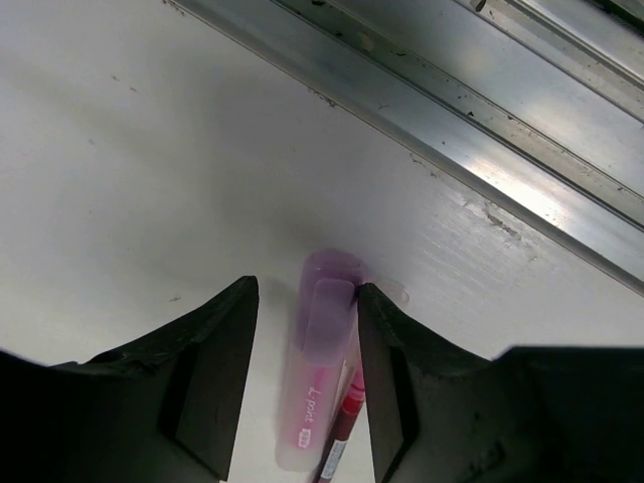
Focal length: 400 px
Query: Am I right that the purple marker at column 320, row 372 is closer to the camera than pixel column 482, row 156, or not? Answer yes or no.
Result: No.
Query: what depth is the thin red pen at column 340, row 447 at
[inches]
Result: 7.5
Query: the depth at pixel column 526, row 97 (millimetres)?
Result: 125
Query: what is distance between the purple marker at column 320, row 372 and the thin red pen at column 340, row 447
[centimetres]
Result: 5.4
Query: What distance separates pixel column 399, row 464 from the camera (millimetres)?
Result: 75
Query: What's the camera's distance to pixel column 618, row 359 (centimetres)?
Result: 3.3
